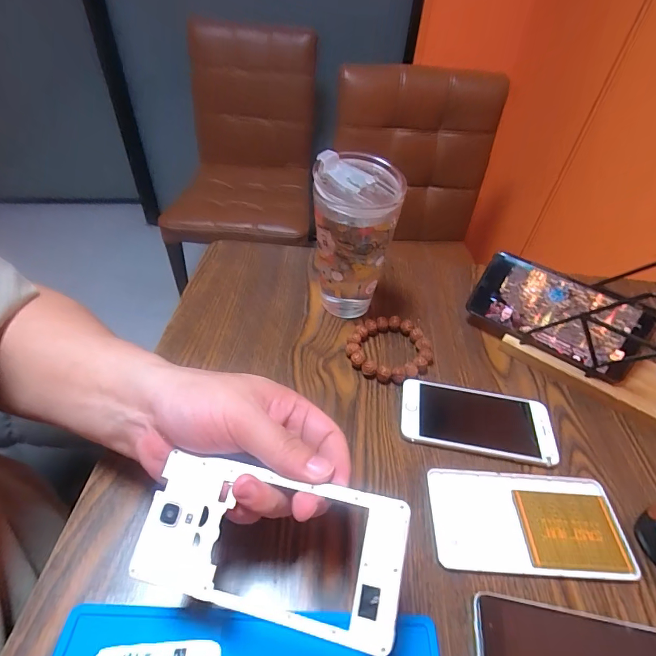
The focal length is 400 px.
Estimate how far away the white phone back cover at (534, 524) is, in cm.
30.4
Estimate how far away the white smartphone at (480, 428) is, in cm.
36.3
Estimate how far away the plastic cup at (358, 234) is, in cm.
41.4
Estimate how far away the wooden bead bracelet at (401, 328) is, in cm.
41.1
